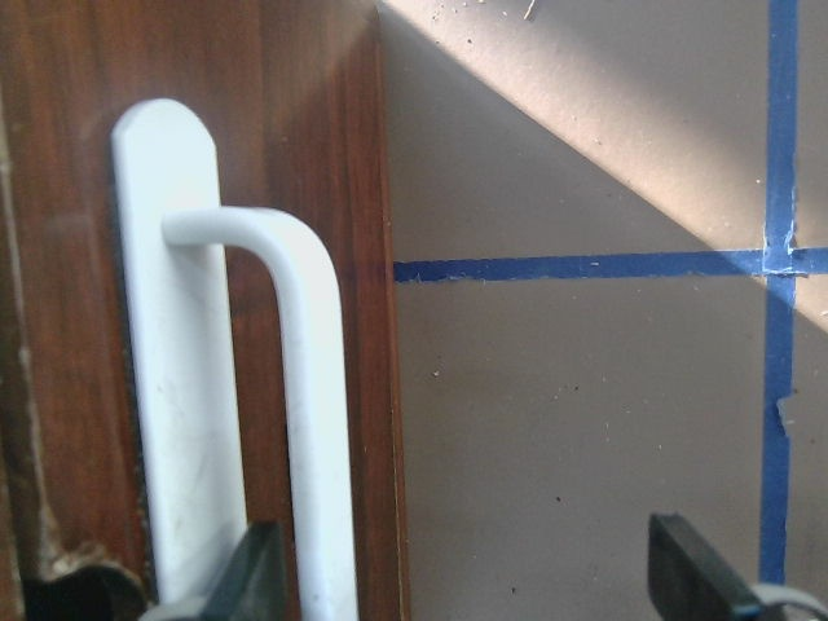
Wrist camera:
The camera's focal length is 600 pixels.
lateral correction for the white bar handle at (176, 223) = left
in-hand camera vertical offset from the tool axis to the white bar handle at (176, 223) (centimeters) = 7.9 up
